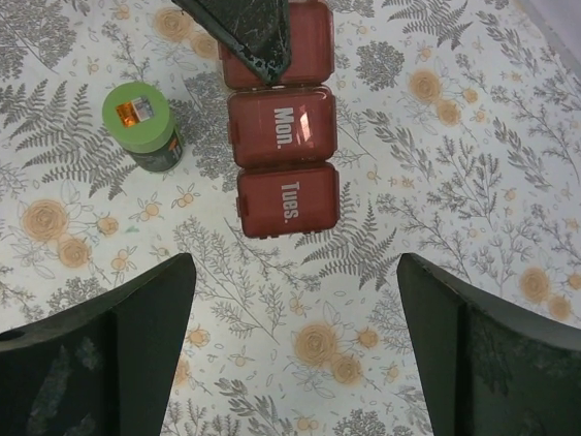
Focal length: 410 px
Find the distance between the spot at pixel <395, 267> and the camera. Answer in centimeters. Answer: Estimated at 43.6 cm.
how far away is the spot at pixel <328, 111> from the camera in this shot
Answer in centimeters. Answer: Around 14.9 cm.
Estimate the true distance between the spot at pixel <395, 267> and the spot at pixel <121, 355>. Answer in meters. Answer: Best guess: 0.377 m.
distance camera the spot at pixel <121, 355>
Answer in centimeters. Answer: Somewhere near 9.1 cm.
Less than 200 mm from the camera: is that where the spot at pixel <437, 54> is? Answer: No
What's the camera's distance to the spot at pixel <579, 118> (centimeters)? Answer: Maybe 49.4 cm.
